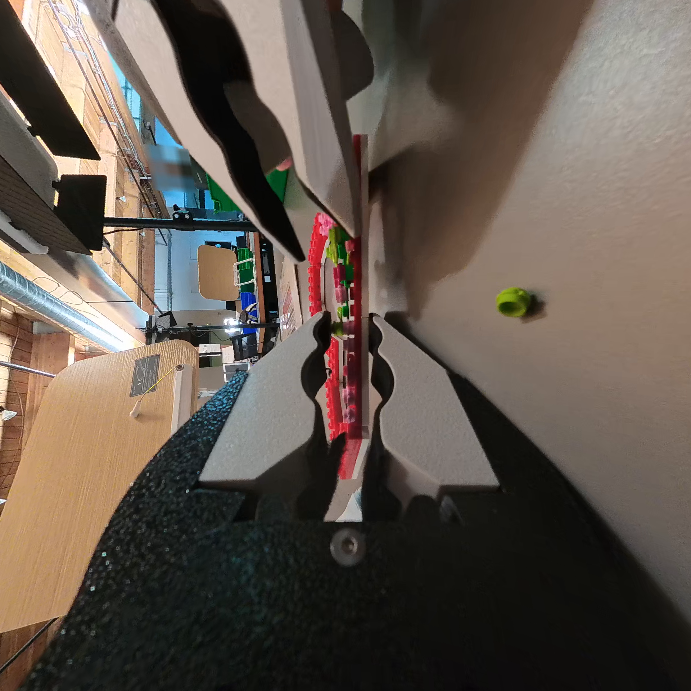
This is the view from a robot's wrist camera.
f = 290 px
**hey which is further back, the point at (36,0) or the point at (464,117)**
The point at (36,0) is further.

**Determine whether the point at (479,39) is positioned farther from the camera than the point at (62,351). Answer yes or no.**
no

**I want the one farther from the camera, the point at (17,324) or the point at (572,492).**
It's the point at (17,324).

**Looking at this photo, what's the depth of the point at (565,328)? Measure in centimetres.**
Around 6.4 cm.

